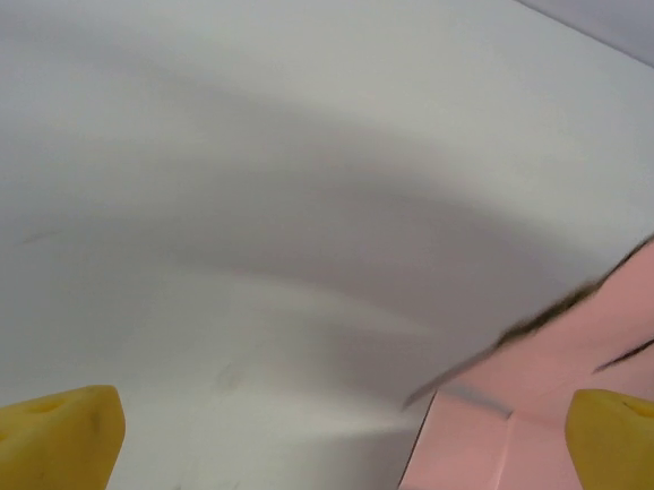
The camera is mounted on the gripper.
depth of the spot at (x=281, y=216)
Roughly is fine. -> about 24 cm
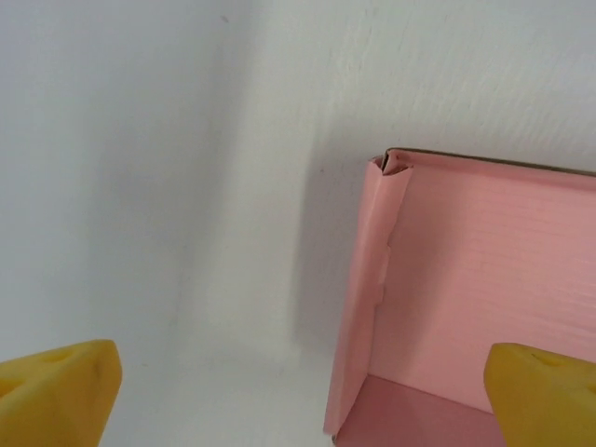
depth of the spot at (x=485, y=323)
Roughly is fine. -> about 14 cm
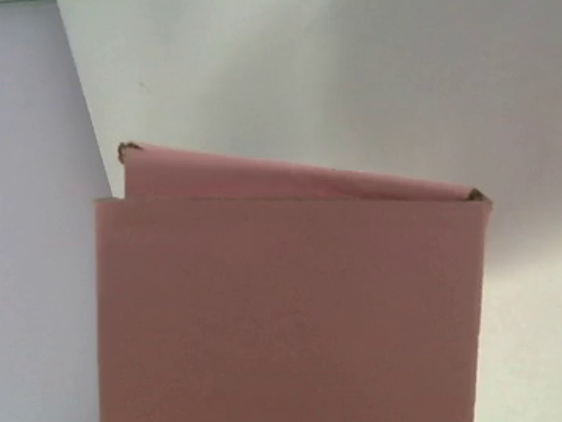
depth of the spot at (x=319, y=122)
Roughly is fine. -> about 30 cm
